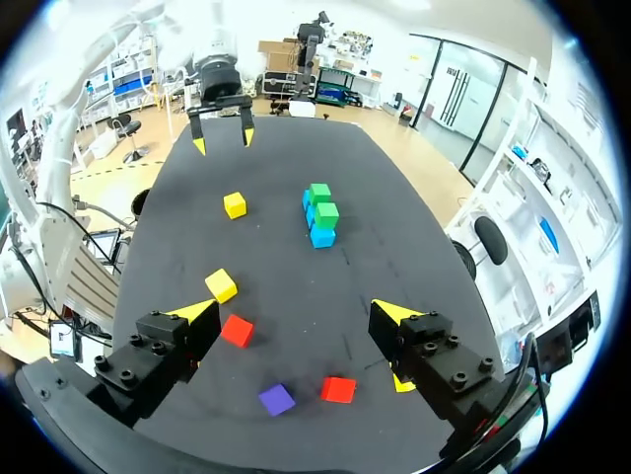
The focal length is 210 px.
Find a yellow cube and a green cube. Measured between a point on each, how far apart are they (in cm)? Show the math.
Yellow cube: at (235, 206), depth ≈ 34.1 cm
Green cube: at (327, 214), depth ≈ 31.4 cm
Difference across the image ≈ 15.4 cm
Depth difference = 34.1 - 31.4 = 2.7 cm
Total distance = √(difference across the image² + depth difference²) = √(15.4² + 2.7²) = 15.6 cm
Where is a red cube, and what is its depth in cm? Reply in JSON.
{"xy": [238, 331], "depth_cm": 21.1}
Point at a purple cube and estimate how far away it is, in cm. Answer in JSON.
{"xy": [277, 400], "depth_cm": 16.5}
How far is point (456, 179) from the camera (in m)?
2.52
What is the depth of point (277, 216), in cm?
37.7
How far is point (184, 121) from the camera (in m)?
2.38
